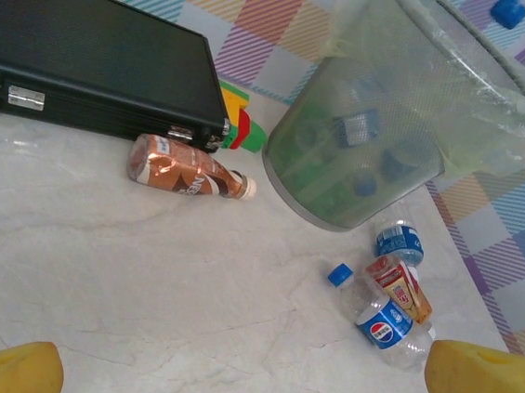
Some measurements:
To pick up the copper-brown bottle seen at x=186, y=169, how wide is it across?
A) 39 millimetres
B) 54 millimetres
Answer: B
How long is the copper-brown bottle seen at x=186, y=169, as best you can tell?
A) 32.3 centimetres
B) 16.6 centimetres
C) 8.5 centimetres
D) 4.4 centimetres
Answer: B
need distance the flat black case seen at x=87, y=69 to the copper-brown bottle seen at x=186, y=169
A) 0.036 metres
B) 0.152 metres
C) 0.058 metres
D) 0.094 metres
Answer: B
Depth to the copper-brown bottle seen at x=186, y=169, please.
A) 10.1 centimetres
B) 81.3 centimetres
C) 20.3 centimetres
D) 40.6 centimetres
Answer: D
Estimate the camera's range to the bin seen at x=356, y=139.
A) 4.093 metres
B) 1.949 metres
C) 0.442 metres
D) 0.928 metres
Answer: C
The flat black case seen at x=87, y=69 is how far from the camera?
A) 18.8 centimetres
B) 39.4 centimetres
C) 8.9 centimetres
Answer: B
